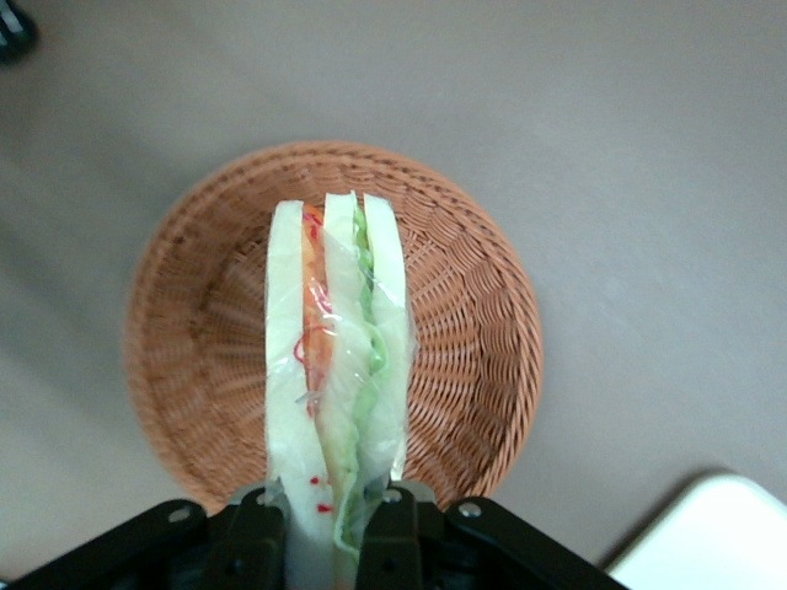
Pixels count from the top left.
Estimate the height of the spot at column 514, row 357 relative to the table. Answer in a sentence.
The spot at column 514, row 357 is 1.8 in above the table.
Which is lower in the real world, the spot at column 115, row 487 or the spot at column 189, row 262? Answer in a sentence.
Of the spot at column 115, row 487 and the spot at column 189, row 262, the spot at column 115, row 487 is lower.
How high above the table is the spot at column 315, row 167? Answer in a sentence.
Measured up from the table, the spot at column 315, row 167 is at 1.8 in.
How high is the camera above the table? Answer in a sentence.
The lens's height over the table is 14.4 in.
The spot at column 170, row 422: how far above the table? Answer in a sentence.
Measured up from the table, the spot at column 170, row 422 is at 1.9 in.
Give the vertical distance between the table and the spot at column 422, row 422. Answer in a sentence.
Measured up from the table, the spot at column 422, row 422 is at 0.6 in.
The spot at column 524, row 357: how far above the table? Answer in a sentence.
Measured up from the table, the spot at column 524, row 357 is at 2.1 in.
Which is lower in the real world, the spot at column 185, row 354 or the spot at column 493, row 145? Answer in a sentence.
Of the spot at column 185, row 354 and the spot at column 493, row 145, the spot at column 493, row 145 is lower.
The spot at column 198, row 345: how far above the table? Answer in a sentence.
Relative to the table, the height of the spot at column 198, row 345 is 0.6 in.
